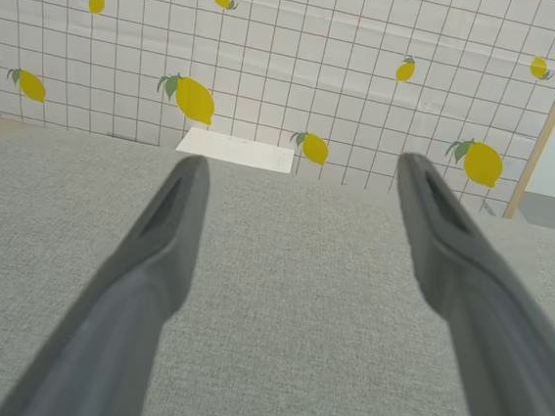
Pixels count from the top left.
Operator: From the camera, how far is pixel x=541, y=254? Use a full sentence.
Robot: In camera coordinates, pixel x=541, y=254 has a depth of 41.0 cm.
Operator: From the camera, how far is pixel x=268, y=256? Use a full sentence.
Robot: In camera coordinates, pixel x=268, y=256 has a depth of 34.0 cm.
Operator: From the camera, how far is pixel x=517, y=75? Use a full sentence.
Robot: In camera coordinates, pixel x=517, y=75 has a depth of 82.0 cm.
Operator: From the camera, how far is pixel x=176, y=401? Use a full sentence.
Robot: In camera coordinates, pixel x=176, y=401 has a depth of 24.1 cm.
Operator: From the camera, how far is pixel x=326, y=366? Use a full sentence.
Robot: In camera coordinates, pixel x=326, y=366 has a depth of 27.3 cm.
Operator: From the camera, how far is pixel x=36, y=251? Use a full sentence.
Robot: In camera coordinates, pixel x=36, y=251 has a depth of 30.6 cm.
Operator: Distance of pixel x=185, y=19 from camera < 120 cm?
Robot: Yes
